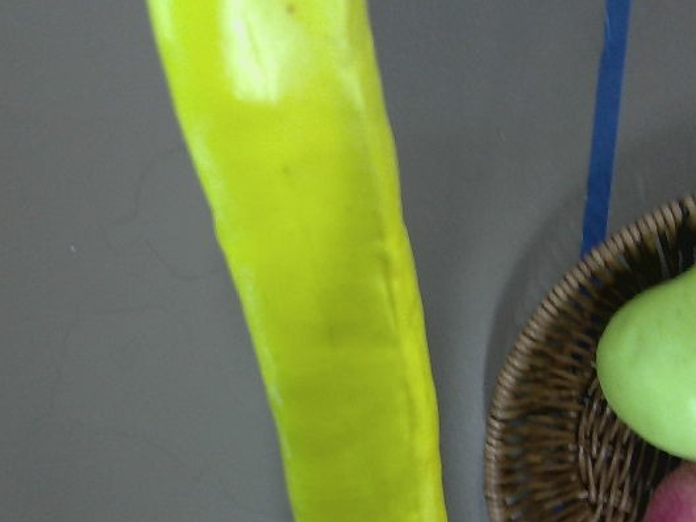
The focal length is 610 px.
Operator: How far is the spot at pixel (76,20) from me, looking through this camera (inches)?
Robot: about 12.4 in
Operator: From this vantage point, how far off is the spot at pixel (286,12) (inches)?
Robot: about 4.6 in
Operator: Compute the norm of the vector from the spot at pixel (622,324) to the spot at pixel (475,103). In inches, please.
Robot: about 4.6 in
Operator: Need the camera-distance difference: the spot at pixel (154,172) minus the spot at pixel (622,324). In inches, please.
Robot: about 3.3 in
Operator: The spot at pixel (154,172) and the spot at pixel (286,12): distance (inches)?
Robot: about 8.7 in
Operator: Estimate how far from the lens the spot at pixel (475,103) is. In inches, please.
Robot: about 11.2 in
Operator: Range to the spot at pixel (242,183) (inches)?
Robot: about 5.1 in
